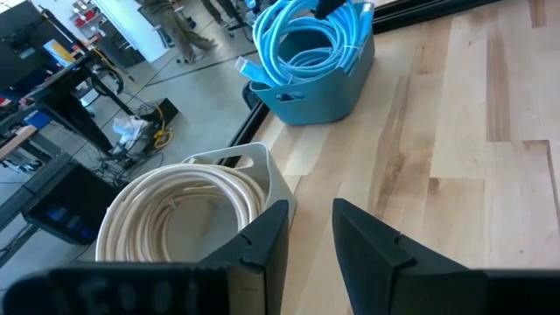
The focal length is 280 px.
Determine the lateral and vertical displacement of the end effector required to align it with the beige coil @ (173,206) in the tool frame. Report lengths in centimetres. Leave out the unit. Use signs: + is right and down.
-13.1, 10.0
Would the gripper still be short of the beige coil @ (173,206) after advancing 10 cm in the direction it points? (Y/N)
Y
